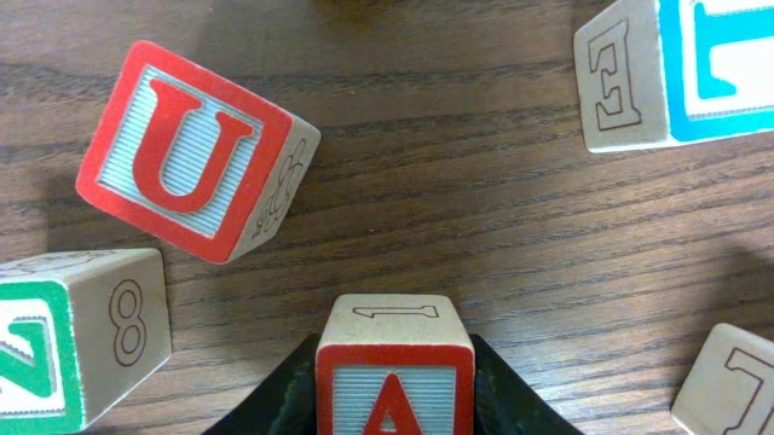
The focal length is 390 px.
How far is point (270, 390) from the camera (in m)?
0.068
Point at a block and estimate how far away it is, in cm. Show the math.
Position in the image: (200, 152)
Endpoints: (156, 236), (232, 82)
Apparent span = sqrt((232 - 156)^2 + (236 - 82)^2) = 172 px
Physical span: about 3.0 cm
Depth = focal length * physical span / apparent span = 390 * 3.0 / 172 = 6.8 cm
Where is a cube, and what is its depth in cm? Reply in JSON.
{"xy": [675, 65], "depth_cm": 6.8}
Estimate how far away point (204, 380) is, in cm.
10.6
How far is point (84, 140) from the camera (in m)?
0.099
